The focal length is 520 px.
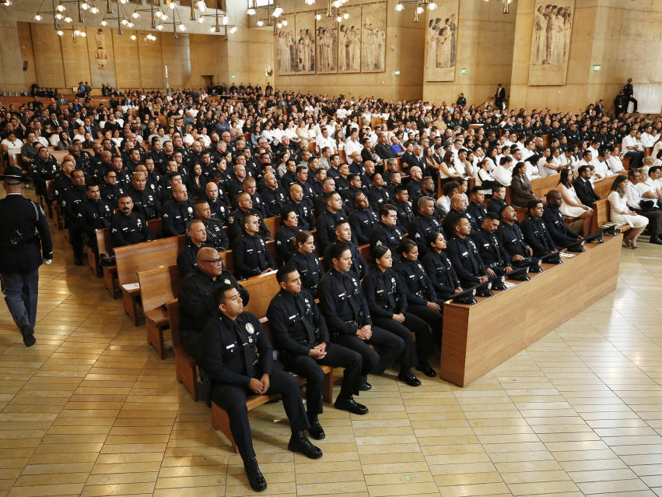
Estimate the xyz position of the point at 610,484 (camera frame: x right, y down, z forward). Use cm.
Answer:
(178, 150, 332)

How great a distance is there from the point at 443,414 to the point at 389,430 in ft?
1.63

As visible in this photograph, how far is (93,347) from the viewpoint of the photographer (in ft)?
16.1

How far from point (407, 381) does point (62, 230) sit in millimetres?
6609

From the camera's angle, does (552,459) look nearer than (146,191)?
Yes

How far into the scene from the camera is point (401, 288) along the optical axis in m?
4.87

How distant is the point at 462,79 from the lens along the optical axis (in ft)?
77.1

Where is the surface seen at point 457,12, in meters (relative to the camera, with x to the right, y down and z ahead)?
(5.53, -10.37, 22.83)

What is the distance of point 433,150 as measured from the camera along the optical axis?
39.4 feet

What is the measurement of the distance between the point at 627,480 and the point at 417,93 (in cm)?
2535

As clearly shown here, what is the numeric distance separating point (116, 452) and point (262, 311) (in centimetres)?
168

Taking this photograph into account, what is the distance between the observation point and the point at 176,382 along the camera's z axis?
440cm

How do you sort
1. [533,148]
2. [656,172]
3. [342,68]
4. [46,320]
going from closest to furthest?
[46,320]
[656,172]
[533,148]
[342,68]

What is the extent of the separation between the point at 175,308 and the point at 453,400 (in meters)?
2.42

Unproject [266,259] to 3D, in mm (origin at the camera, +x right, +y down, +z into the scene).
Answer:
(-701, 123, 5635)

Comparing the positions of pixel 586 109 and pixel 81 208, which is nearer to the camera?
pixel 81 208

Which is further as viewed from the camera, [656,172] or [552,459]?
[656,172]

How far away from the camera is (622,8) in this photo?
1968 centimetres

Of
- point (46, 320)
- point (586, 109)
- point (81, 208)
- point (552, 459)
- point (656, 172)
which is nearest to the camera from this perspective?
point (552, 459)

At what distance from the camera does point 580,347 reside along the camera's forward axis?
204 inches

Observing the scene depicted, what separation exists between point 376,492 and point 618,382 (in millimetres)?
2630

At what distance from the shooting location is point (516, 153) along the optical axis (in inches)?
402

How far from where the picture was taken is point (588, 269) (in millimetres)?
5976
